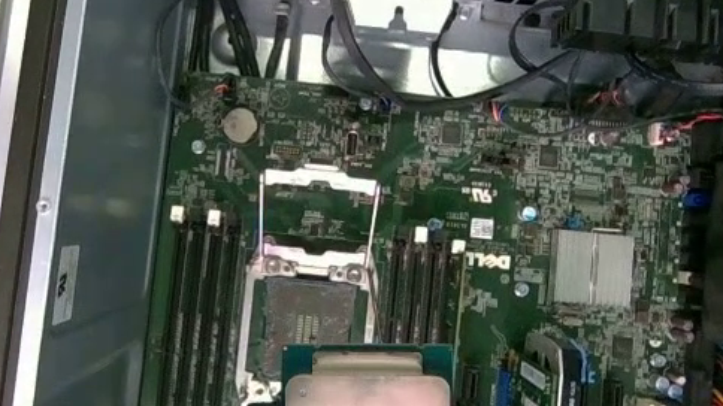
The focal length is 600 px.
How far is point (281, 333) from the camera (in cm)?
33.6
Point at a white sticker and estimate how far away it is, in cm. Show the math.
Position in the image: (64, 290)
Edge pixels: (61, 322), (70, 246)
Span in pixels = sqrt((70 - 61)^2 + (322 - 246)^2) = 77 px
Real span ≈ 3.0 cm
Distance from the camera = focal length * real span / span in pixels = 600 * 3.0 / 77 = 23.4 cm
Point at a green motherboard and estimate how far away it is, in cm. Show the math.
Position in the image: (517, 245)
Edge pixels: (154, 270), (671, 315)
Span in pixels = sqrt((671 - 154)^2 + (315 - 270)^2) = 519 px
Real span ≈ 29.8 cm
Distance from the camera = focal length * real span / span in pixels = 600 * 29.8 / 519 = 34.5 cm
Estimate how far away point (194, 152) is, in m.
0.345
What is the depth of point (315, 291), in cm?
33.7
